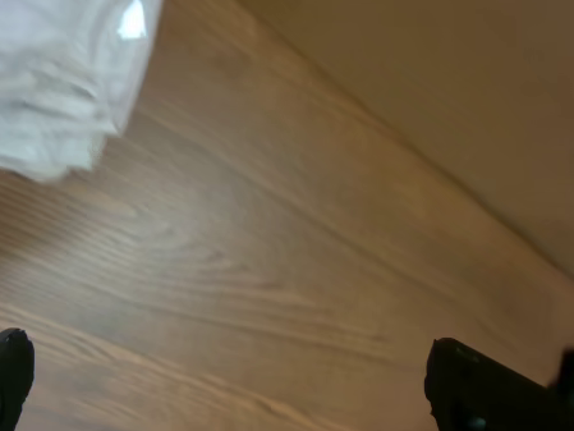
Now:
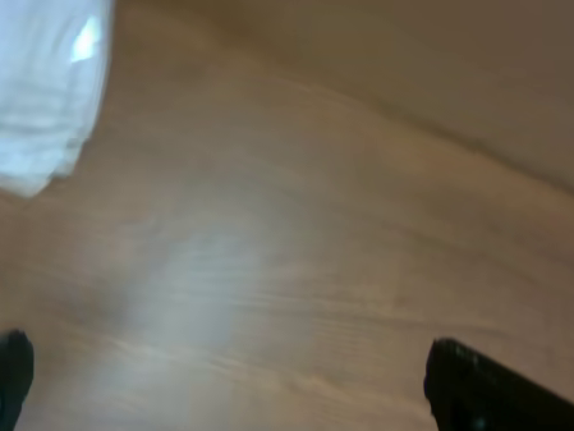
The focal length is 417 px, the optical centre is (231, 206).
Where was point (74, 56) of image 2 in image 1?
[120, 35]
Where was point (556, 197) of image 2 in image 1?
[529, 258]
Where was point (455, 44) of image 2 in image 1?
[506, 113]
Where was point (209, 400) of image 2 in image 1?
[185, 414]
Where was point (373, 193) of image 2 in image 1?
[378, 230]
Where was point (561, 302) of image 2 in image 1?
[508, 355]
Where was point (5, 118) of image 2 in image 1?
[34, 97]
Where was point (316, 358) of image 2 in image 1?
[292, 384]
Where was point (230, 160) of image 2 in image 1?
[253, 172]
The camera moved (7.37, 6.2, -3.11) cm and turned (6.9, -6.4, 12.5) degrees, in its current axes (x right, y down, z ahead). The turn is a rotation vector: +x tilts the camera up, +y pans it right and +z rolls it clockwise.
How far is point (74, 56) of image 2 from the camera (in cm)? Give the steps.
Match in image 1: (120, 35)
Lens distortion: small
With the camera's turn undone = (120, 35) rotated by (-6.9, 6.4, -12.5) degrees = (145, 115)
Disparity in x = 145 − 74 = 71 px
Pixels from centre = 145 − 231 = -86 px
Depth = (focal length × move right − pixels from centre × move ahead) / disparity = (417 × 7.37 − (-86) × (-3.11)) / 71 = (3073.29 − 267.46) / 71 = 2805.83 / 71 = 39.5 cm
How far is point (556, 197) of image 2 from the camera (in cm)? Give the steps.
Match in image 1: (529, 258)
Lens distortion: small
With the camera's turn undone = (529, 258) rotated by (-6.9, 6.4, -12.5) degrees = (621, 238)
Disparity in x = 621 − 556 = 65 px
Pixels from centre = 621 − 231 = 390 px
Depth = (focal length × move right − pixels from centre × move ahead) / disparity = (417 × 7.37 − 390 × (-3.11)) / 65 = (3073.29 − (-1212.9)) / 65 = 4286.19 / 65 = 65.9 cm
